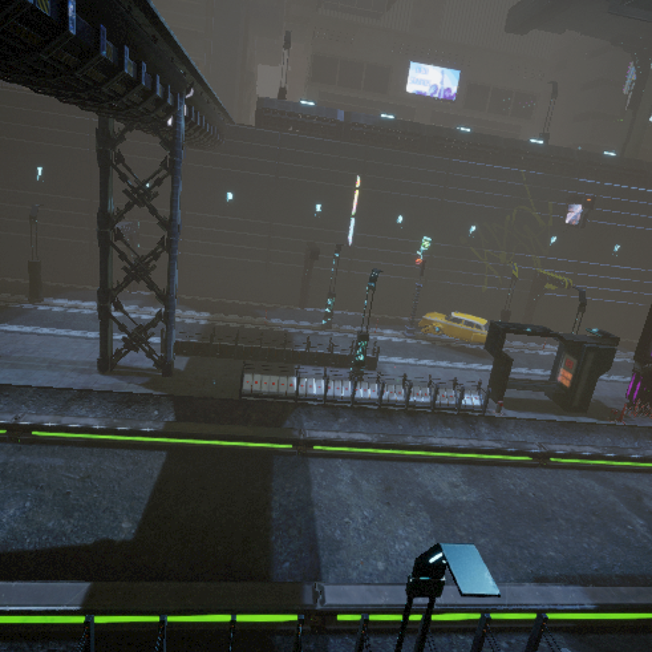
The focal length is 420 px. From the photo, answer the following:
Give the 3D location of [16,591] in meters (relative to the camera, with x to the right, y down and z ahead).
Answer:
(-6.59, 5.62, 9.40)

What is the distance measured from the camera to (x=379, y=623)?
10.4 meters

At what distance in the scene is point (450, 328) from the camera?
26.9 m

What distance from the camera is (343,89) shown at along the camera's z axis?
133 ft

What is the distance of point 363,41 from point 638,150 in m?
26.1

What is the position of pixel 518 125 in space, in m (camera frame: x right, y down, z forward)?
(20.35, -21.28, 43.72)

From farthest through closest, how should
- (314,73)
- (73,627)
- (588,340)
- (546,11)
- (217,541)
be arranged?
(314,73), (546,11), (588,340), (217,541), (73,627)

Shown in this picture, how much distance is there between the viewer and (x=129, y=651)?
360 inches

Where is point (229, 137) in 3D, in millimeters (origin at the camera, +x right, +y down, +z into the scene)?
(-6416, -12545, 27478)

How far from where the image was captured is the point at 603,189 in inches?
1234

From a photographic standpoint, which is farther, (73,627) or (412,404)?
(412,404)

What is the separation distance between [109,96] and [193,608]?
12.3 metres

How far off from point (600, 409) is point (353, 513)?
14979 millimetres

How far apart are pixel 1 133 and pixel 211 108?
15389mm

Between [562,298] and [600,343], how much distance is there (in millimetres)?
15472

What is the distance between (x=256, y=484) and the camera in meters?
14.6

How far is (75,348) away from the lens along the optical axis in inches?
787

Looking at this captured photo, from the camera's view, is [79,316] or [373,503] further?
[79,316]

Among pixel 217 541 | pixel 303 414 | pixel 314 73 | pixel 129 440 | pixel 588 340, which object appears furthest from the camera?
pixel 314 73

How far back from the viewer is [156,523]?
12499 mm

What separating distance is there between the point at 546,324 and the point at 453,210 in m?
12.7

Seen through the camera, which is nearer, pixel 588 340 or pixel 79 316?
pixel 588 340

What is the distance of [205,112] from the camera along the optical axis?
19.4 m
